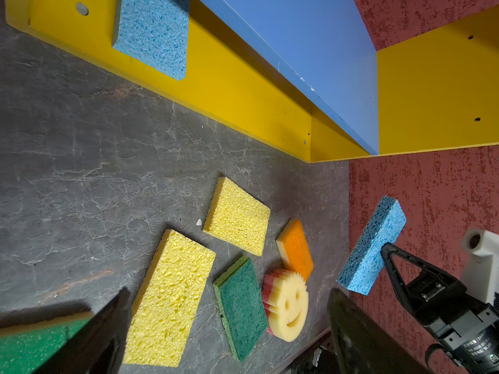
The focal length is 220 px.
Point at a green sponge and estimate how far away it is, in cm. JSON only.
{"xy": [236, 287], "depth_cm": 31.1}
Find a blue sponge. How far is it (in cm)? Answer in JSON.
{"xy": [385, 226], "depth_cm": 27.8}
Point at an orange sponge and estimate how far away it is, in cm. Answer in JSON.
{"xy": [291, 241], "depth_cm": 42.1}
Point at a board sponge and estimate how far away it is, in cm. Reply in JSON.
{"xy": [165, 306], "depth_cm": 23.5}
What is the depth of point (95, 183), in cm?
20.9
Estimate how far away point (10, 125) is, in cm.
17.0
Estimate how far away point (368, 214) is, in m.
0.726
